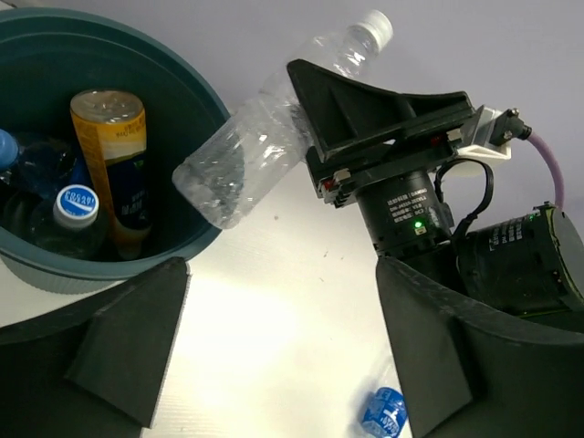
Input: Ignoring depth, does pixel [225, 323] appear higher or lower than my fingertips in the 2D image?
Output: lower
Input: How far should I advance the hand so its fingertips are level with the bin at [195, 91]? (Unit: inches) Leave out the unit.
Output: 9.5
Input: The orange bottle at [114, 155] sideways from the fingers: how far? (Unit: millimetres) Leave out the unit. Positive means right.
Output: -171
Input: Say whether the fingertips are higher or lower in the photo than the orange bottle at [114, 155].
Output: lower
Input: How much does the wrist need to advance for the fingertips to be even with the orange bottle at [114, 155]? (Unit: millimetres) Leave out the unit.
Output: 192
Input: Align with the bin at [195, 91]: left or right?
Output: left
